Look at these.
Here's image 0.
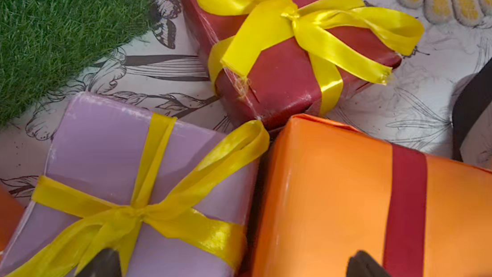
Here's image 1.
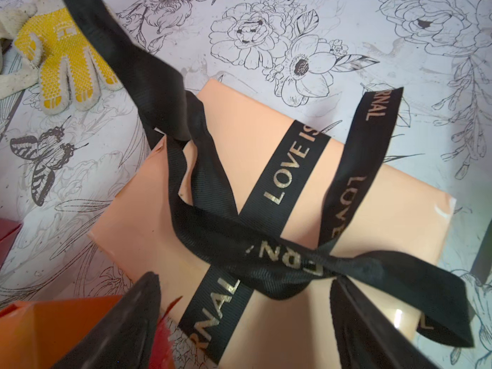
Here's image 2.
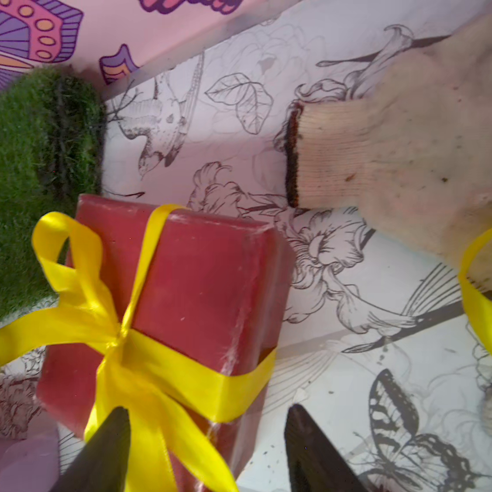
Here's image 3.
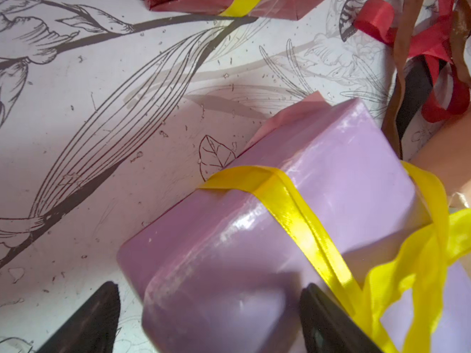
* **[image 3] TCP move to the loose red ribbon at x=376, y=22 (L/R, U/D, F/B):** 152 millimetres right, then 96 millimetres up, then 186 millimetres forward.
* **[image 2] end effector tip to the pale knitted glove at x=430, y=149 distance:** 172 millimetres.
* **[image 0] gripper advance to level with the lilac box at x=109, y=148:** 94 millimetres.
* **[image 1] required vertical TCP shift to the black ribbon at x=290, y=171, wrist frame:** 14 millimetres up.
